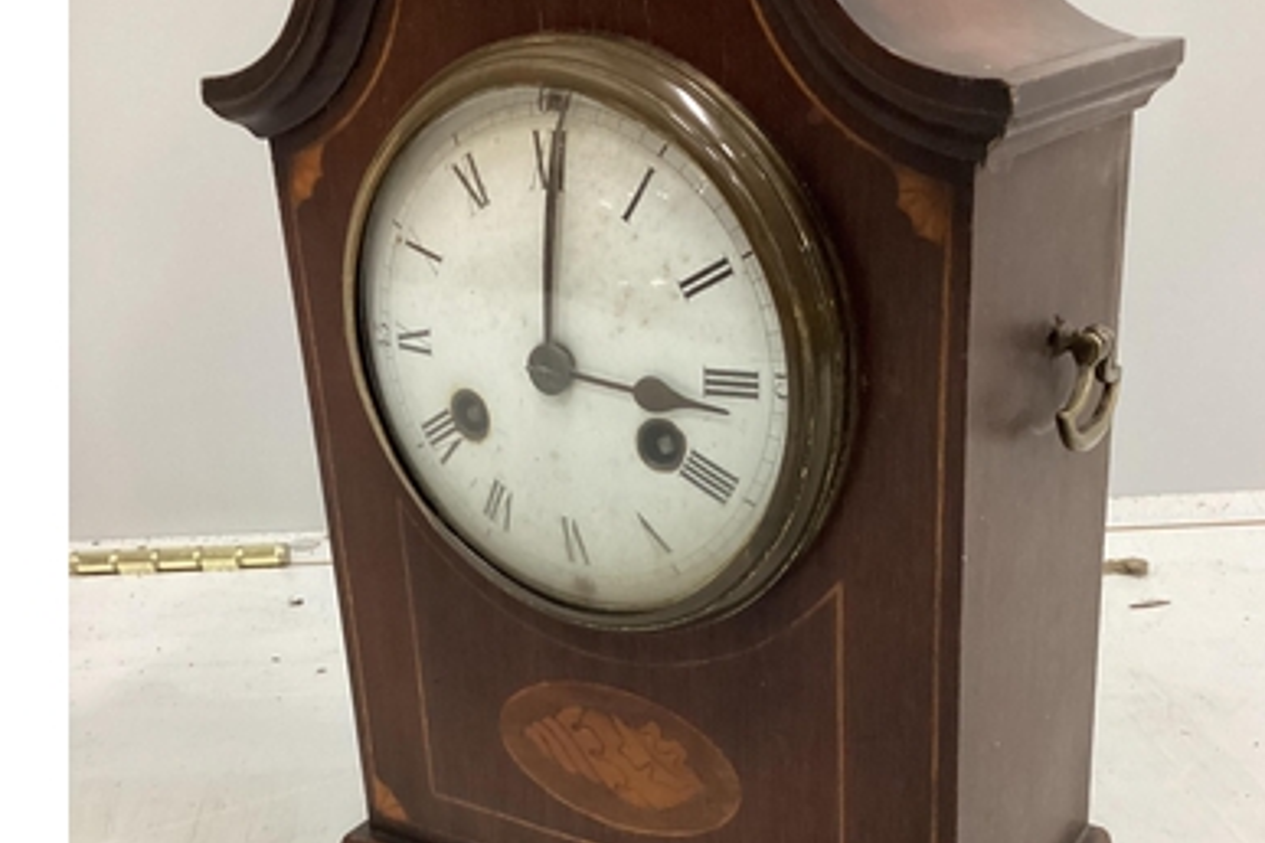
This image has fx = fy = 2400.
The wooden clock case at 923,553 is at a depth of 20.0 in.
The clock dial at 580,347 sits 20.6 in from the camera.
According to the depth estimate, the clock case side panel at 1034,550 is 21.4 in from the camera.
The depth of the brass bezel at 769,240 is 19.2 in.
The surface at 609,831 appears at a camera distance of 23.0 in.
